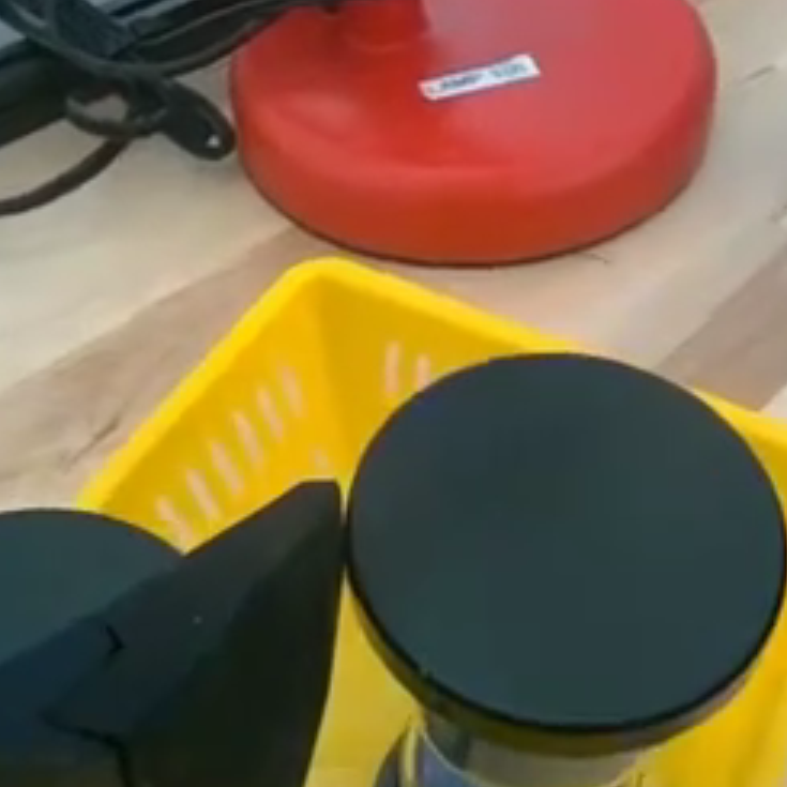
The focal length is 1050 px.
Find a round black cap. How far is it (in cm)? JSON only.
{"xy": [563, 515], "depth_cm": 9.3}
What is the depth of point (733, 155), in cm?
31.3
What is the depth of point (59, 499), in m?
0.234
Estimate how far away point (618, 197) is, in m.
0.280
